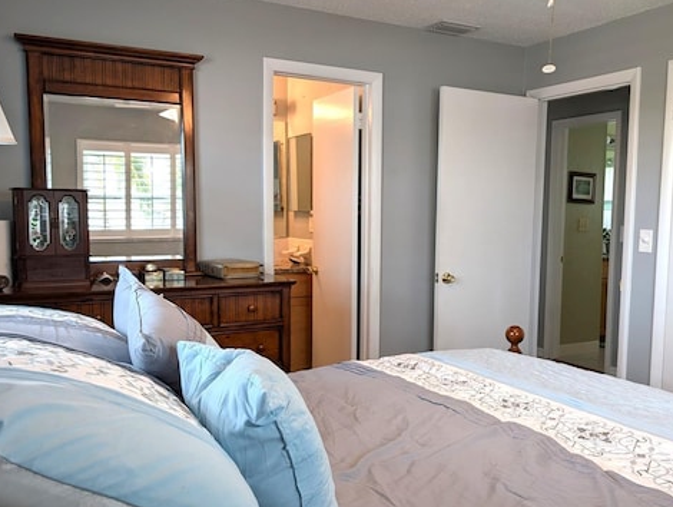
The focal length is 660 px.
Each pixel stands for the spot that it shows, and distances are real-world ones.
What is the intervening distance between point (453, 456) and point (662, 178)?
2.82 meters

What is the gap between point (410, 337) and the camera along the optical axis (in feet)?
14.4

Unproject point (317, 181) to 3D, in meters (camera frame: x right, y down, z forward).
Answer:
(-0.14, -0.53, 4.87)

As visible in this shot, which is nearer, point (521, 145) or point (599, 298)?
point (521, 145)

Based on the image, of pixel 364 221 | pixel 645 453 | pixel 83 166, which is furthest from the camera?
pixel 364 221

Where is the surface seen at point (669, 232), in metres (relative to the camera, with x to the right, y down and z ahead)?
(1.89, -0.12, 3.66)

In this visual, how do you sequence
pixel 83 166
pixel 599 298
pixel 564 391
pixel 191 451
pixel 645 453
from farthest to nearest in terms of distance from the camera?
pixel 599 298, pixel 83 166, pixel 564 391, pixel 645 453, pixel 191 451

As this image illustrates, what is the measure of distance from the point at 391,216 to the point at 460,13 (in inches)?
50.4

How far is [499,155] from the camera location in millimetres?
4369

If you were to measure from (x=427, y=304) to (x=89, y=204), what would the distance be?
218cm

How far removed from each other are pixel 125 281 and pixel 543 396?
4.33 feet

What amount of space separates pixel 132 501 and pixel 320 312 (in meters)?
3.94

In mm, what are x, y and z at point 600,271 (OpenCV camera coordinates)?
(2512, 170, 6151)

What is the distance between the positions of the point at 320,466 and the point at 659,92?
3.47 meters

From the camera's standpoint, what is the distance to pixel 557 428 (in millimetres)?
1727

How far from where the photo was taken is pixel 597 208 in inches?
242

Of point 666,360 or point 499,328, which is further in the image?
point 499,328

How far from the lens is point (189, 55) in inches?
141

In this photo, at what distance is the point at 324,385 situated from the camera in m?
2.17

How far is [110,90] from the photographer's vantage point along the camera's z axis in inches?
136

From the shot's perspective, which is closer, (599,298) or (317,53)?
(317,53)

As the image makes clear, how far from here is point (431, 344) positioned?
4418 millimetres

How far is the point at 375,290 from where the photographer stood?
421 cm
